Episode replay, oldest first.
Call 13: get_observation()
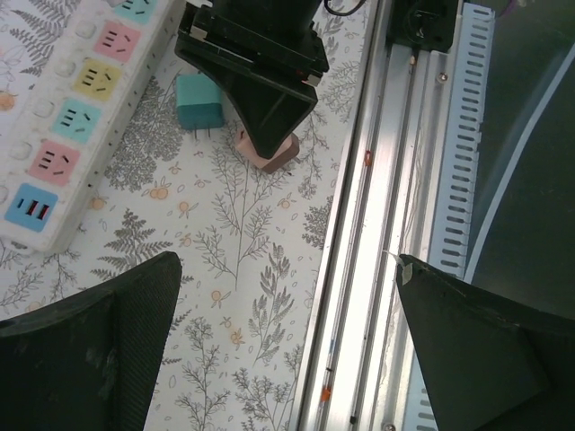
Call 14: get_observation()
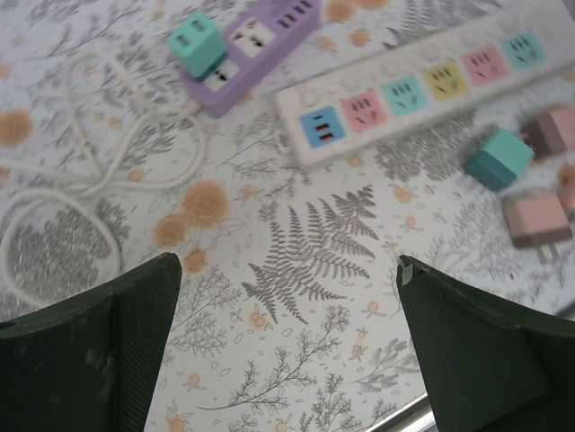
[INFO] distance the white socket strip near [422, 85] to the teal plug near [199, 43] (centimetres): 20.6
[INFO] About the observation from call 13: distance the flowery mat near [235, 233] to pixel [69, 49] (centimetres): 22.6
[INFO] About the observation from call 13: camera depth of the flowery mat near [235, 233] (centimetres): 33.4
